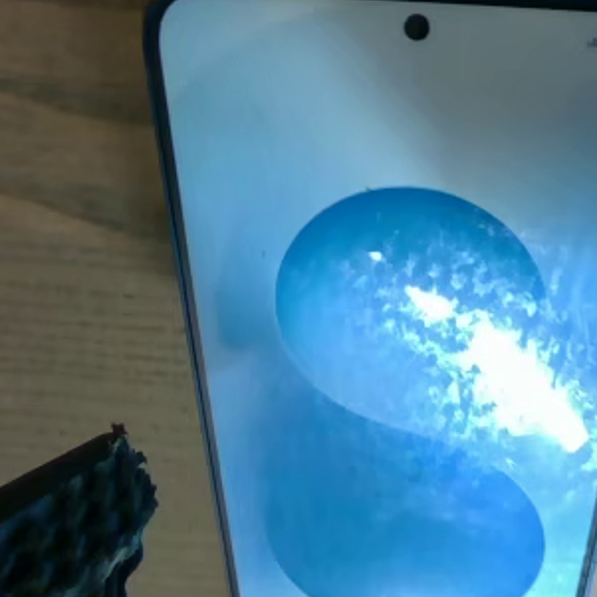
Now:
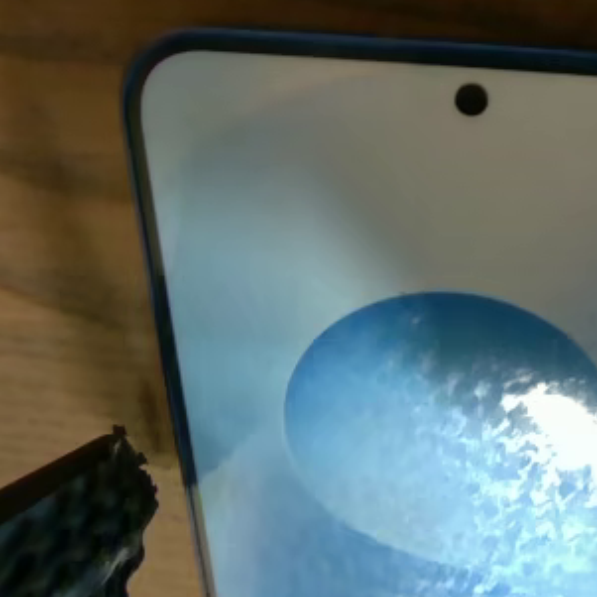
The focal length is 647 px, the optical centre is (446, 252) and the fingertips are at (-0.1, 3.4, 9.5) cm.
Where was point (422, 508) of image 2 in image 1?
[390, 380]
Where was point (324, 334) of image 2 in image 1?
[307, 226]
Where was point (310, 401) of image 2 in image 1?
[296, 287]
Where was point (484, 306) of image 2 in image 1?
[434, 198]
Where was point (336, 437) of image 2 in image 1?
[317, 319]
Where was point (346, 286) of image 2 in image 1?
[323, 184]
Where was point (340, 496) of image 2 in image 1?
[322, 371]
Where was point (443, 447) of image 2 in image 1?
[405, 324]
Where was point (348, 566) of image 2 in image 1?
[329, 435]
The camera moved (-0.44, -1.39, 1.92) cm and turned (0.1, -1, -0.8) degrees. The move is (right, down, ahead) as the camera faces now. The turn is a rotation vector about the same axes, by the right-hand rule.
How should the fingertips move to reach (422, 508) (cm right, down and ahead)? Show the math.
Same point in image 1: (390, 380)
Lens distortion: small
Without the rotation = (390, 380) rotated by (-0.1, 1, 0.8) degrees = (400, 380)
Disparity in y = 380 − 508 = -128 px
Pixels from centre = 380 − 252 = 128 px
Depth = (focal length × move down − pixels from centre × move ahead) / disparity = (647 × (-1.39) − 128 × 1.92) / (-128) = (-899.33 − 245.76) / (-128) = -1145.09 / (-128) = 8.9 cm
Right of the camera = (x − centre x) × depth / focal length = (422 − 446) × 8.9 / 647 = -0.3 cm
Down from the camera = (y − centre y) × depth / focal length = (508 − 252) × 8.9 / 647 = 3.5 cm
From the fingertips = (right, down, depth) − fingertips = (-0.3, 3.5, 8.9) − (-0.1, 3.4, 9.5) = (-0.2, 0.1, -0.6) cm
Between the fingers? yes
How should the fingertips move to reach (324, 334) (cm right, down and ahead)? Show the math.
Same point in image 1: (307, 226)
Lens distortion: small
Without the rotation = (307, 226) rotated by (-0.1, 1, 0.8) degrees = (319, 225)
Disparity in y = 225 − 334 = -109 px
Pixels from centre = 225 − 252 = -27 px
Depth = (focal length × move down − pixels from centre × move ahead) / disparity = (647 × (-1.39) − (-27) × 1.92) / (-109) = (-899.33 − (-51.84)) / (-109) = -847.49 / (-109) = 7.8 cm
Right of the camera = (x − centre x) × depth / focal length = (324 − 446) × 7.8 / 647 = -1.5 cm
Down from the camera = (y − centre y) × depth / focal length = (334 − 252) × 7.8 / 647 = 1.0 cm
From the fingertips = (right, down, depth) − fingertips = (-1.5, 1.0, 7.8) − (-0.1, 3.4, 9.5) = (-1.4, -2.4, -1.7) cm
Between the fingers? no
